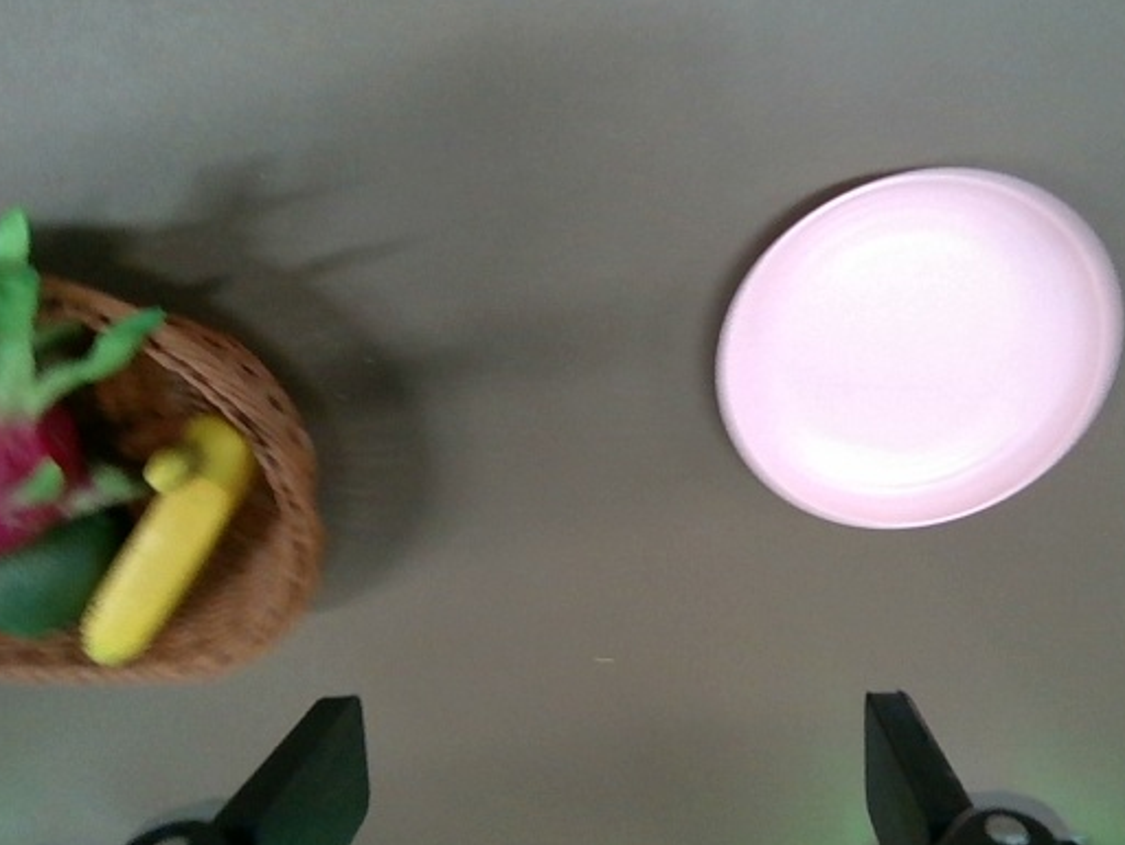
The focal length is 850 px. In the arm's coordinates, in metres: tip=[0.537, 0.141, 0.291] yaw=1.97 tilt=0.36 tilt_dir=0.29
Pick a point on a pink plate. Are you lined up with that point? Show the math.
Pink plate: at (922, 345)
Spot straight below the gripper: (665, 248)
Error right in the image ≈ 0.133 m
Error up in the image ≈ -0.051 m
Image right, in the arm's axes = (cos(yaw), sin(yaw)) = (cos(1.97), sin(1.97)) = (-0.389, 0.921)
Image up, in the arm's axes = (-sin(yaw), cos(yaw)) = (-0.921, -0.389)
Move = error right × image right + error up × image up = 0.133 × (-0.389, 0.921) + (-0.051) × (-0.921, -0.389) = (-0.005, 0.142) m
Target = tip + move = (0.537, 0.141) + (-0.005, 0.142) = (0.532, 0.283) m
Length of the move = √((-0.005)² + 0.142²) = 0.142 m
Lined up (within 0.02 m)? 0.142 ≥ 0.02, so no
